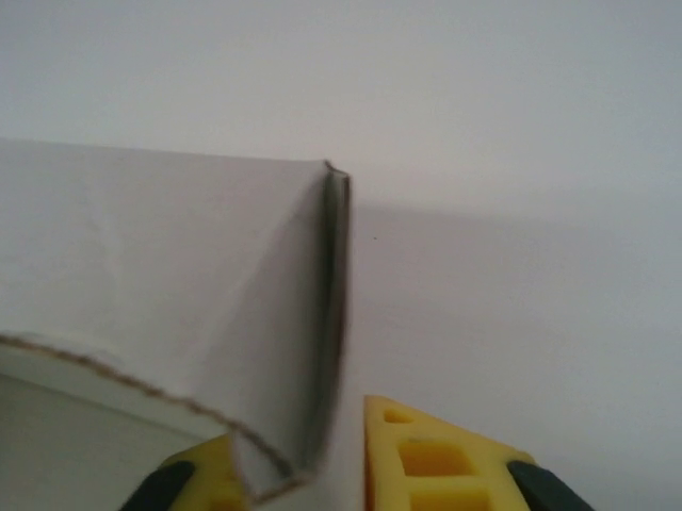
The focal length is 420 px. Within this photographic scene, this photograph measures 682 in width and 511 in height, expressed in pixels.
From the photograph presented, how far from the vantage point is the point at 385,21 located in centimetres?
36.3

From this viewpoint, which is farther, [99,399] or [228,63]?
[228,63]

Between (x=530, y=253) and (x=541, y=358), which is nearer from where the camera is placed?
(x=541, y=358)

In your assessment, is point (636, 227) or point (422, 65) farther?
point (422, 65)

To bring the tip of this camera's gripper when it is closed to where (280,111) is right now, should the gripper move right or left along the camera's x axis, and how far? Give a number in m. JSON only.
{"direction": "left", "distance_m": 0.048}

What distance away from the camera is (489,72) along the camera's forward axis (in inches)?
12.11

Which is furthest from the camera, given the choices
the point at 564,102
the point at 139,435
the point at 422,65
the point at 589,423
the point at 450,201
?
the point at 422,65

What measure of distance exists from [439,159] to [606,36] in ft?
0.59

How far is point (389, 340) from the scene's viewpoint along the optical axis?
8.17 inches

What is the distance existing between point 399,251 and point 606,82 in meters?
0.20

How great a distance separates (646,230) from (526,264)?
0.07 m

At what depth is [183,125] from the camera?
32.2cm

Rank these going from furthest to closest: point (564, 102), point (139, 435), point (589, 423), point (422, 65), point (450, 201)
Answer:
point (422, 65) → point (564, 102) → point (450, 201) → point (139, 435) → point (589, 423)

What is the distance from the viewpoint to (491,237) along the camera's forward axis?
0.23m

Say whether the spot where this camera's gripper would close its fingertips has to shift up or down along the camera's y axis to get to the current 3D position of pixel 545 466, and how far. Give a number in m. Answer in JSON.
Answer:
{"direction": "down", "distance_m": 0.052}

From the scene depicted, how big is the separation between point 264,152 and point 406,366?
0.18m

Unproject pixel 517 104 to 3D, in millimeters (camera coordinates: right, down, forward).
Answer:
(120, -104, 285)

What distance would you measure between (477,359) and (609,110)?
19.7cm

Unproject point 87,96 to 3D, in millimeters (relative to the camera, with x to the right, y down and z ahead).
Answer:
(-225, -140, 363)

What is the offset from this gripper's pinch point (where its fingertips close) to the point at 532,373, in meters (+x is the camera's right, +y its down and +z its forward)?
(0.086, 0.019, 0.096)

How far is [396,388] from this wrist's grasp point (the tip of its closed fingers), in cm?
10.7

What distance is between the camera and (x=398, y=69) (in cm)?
32.4

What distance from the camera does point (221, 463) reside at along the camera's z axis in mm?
65

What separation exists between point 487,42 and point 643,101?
0.12m

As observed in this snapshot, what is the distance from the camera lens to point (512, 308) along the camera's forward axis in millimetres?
208

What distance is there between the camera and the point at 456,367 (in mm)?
196

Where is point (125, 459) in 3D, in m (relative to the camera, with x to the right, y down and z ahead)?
(-0.103, 0.097, 0.195)
